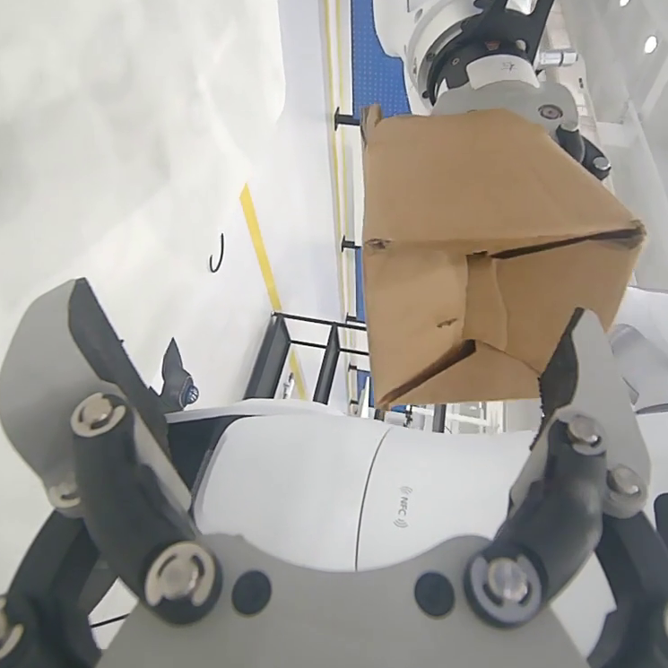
[request] Does the cardboard measure less than 0.04 m from side to side?
[reply] no
[request] What distance is the cardboard from the camera at in m? Round it. Just the number.
[reply] 0.12
